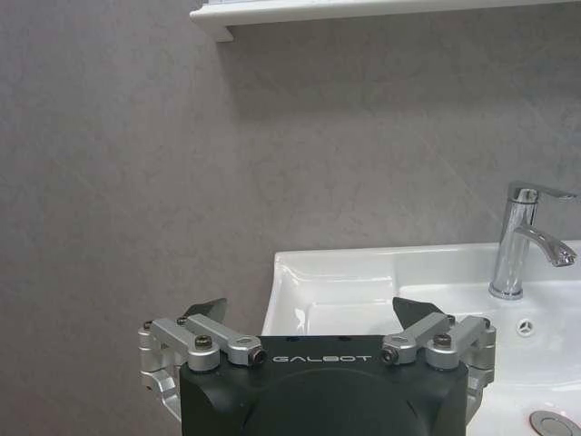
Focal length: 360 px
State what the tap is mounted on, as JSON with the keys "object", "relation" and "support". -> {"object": "tap", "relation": "on", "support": "sink"}
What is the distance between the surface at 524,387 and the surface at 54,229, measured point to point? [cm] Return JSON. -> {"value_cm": 85.6}
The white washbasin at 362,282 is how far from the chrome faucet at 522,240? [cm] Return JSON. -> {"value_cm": 25.8}
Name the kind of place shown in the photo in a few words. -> A bathroom washing area
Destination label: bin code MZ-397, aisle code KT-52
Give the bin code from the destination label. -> MZ-397
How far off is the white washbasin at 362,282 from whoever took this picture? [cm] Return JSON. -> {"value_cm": 62.4}
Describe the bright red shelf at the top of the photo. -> The shelf at the top is white, not red.
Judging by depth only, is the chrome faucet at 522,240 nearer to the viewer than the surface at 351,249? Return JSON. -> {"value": true}
